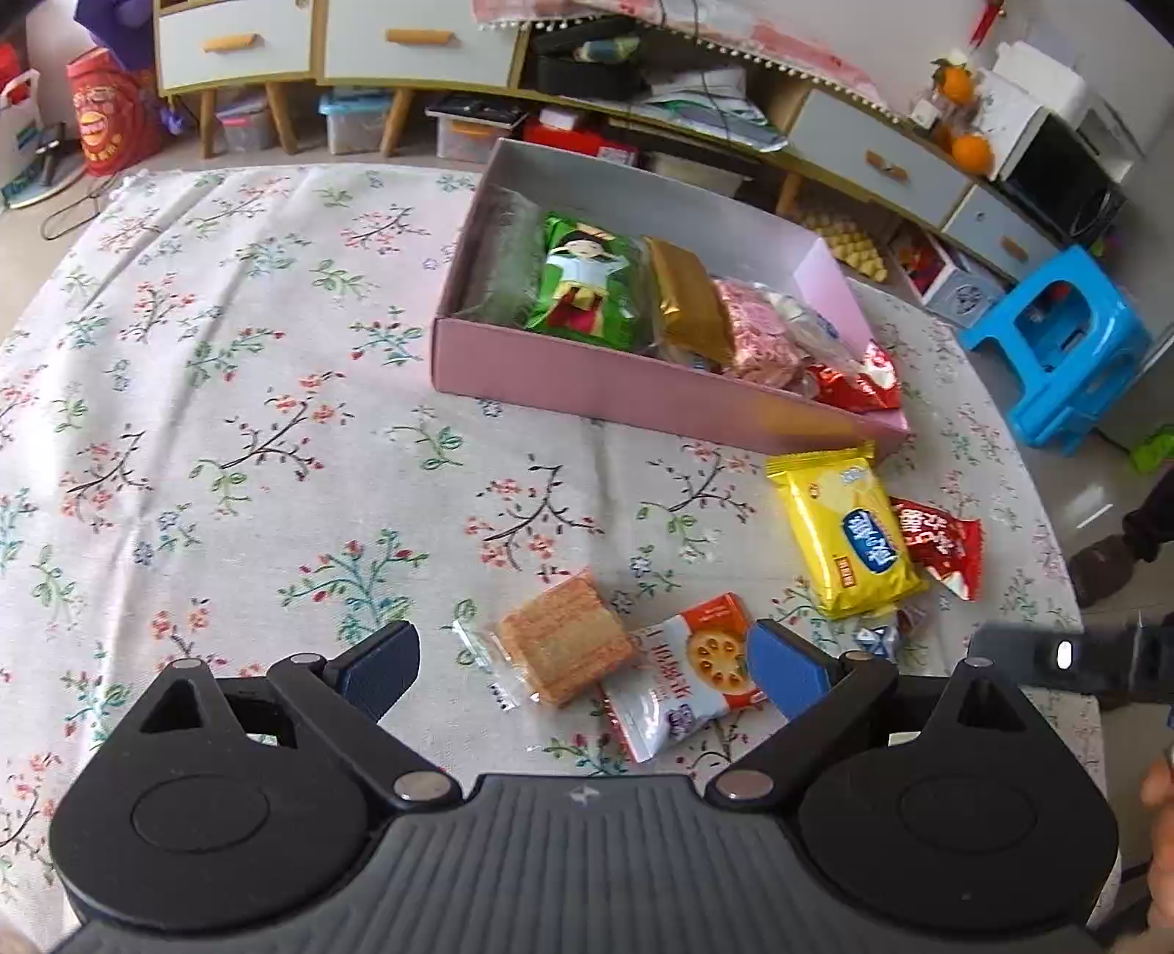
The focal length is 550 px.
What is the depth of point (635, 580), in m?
0.221
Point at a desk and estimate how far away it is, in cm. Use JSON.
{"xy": [219, 439], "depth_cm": 20.2}
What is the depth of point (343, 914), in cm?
3.9
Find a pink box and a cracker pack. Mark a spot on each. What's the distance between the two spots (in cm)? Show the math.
Pink box: pixel (624, 382), depth ≈ 23.6 cm
Cracker pack: pixel (565, 646), depth ≈ 18.3 cm
Offset in the image plane ≈ 10.4 cm
Depth offset = 23.6 - 18.3 = 5.3 cm
Straight-line distance = √(offset in the image plane² + depth offset²) = √(10.4² + 5.3²) = 11.7 cm
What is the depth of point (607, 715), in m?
0.189
